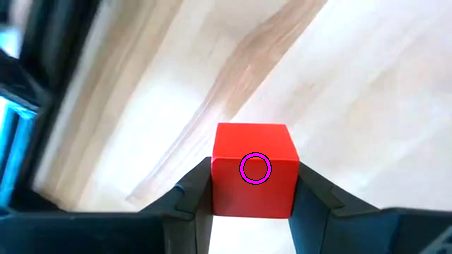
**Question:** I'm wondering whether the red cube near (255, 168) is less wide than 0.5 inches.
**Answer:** no

